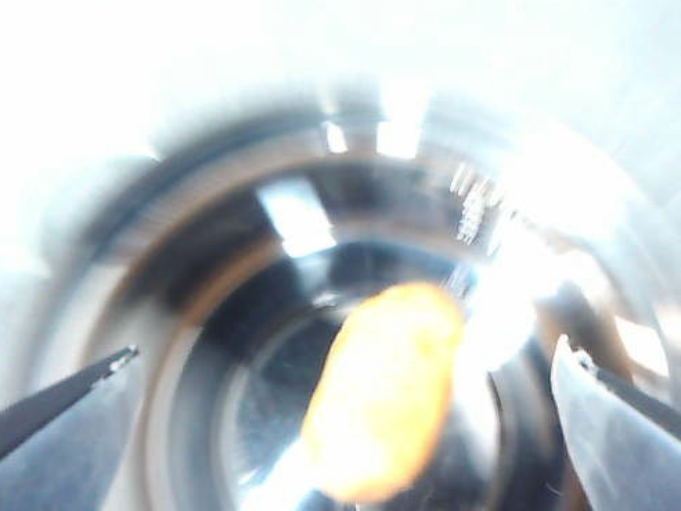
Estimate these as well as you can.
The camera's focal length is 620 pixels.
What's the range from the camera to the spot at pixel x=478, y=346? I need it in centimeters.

30.0

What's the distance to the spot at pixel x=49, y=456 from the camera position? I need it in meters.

0.085

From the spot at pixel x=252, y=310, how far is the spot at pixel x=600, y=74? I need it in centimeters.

25.0

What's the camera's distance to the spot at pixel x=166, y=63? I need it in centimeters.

40.7

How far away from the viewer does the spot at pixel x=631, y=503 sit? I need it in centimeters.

9.1

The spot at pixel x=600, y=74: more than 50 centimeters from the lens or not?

no

